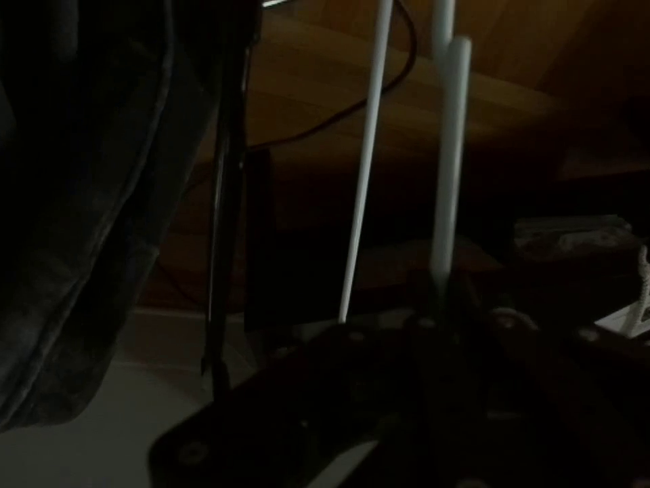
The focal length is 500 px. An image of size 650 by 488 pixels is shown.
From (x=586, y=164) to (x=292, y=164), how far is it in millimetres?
707

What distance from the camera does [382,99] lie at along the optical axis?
0.99 meters

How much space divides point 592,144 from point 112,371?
1277 millimetres

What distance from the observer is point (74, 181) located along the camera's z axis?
1.343 feet

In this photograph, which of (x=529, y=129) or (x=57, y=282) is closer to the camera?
(x=57, y=282)

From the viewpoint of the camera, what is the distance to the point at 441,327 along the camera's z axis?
0.12m

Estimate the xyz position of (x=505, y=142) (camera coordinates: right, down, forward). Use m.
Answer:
(0.405, -0.228, 1.102)

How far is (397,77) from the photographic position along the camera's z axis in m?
0.96

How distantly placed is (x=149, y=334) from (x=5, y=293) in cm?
106.9

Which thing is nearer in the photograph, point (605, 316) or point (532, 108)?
point (605, 316)

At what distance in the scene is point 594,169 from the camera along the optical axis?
3.913 feet

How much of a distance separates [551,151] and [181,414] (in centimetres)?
108.5

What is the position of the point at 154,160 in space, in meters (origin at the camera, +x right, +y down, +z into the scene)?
(-0.176, -0.086, 0.523)

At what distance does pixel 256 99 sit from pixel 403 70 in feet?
0.94

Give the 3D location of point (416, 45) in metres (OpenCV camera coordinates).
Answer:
(0.170, -0.367, 0.915)

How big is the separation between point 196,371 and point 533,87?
1.06 m

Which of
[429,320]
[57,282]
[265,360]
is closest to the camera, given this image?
[429,320]

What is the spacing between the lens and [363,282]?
95.6cm

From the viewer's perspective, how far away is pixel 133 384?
1244 mm

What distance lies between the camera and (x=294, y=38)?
88.3cm

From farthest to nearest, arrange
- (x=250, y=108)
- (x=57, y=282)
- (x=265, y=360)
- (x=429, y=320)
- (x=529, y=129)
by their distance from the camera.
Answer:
(x=529, y=129) > (x=250, y=108) > (x=265, y=360) > (x=57, y=282) > (x=429, y=320)

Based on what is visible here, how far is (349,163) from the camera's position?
3.602 ft

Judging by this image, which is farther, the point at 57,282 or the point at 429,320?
the point at 57,282
